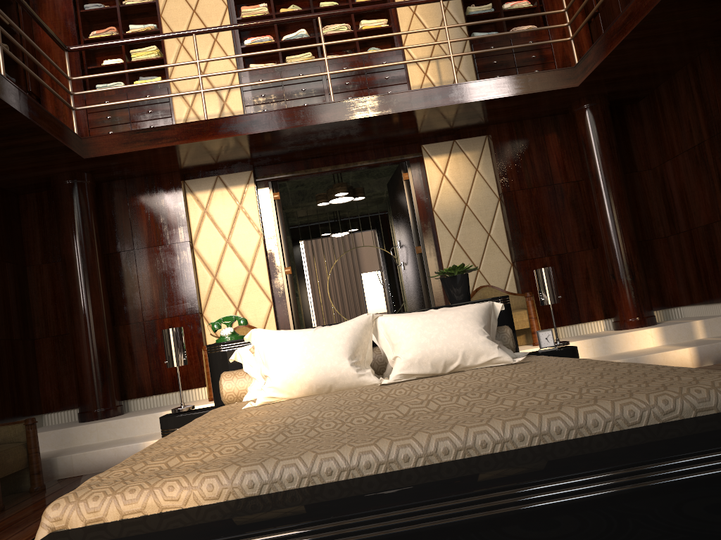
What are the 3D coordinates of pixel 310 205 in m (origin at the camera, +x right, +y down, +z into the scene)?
(-0.58, -0.74, 7.15)

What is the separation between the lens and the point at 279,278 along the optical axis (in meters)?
5.46

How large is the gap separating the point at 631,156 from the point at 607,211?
2.55 ft

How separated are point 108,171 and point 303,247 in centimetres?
272

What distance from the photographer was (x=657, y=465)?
0.95 metres

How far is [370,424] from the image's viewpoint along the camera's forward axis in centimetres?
143

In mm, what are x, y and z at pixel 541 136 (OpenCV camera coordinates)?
(1581, -1168, 5466)

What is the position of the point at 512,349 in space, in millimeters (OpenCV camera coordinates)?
(709, 372, 2906)

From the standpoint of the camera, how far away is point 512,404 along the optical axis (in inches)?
53.1

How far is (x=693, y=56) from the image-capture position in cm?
461

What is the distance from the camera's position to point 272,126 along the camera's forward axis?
4.71m

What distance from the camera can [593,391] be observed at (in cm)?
135

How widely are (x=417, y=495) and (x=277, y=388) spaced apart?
1.41 meters

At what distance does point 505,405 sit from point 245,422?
82 centimetres

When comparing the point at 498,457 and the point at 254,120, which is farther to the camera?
the point at 254,120

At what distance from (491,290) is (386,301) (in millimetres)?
2164

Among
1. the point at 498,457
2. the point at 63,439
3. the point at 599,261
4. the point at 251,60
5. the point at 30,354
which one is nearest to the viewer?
the point at 498,457

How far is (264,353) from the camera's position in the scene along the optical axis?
96.0 inches

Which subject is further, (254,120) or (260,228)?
(260,228)

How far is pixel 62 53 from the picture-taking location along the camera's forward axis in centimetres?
552

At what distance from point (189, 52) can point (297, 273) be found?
2.74 metres

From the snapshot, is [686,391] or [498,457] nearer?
[498,457]

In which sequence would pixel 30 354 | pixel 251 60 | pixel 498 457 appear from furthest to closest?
pixel 251 60 > pixel 30 354 > pixel 498 457
